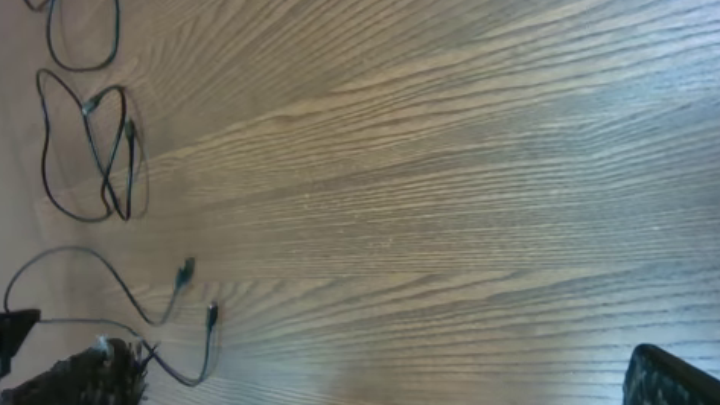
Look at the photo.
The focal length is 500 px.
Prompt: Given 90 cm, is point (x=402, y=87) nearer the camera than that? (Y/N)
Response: Y.

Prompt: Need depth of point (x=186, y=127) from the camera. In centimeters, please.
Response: 56.5 cm.

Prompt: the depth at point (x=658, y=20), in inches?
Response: 10.2 in.

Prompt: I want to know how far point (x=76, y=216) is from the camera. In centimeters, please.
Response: 80.6 cm.

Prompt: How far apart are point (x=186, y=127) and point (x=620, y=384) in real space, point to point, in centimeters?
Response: 48.7 cm.

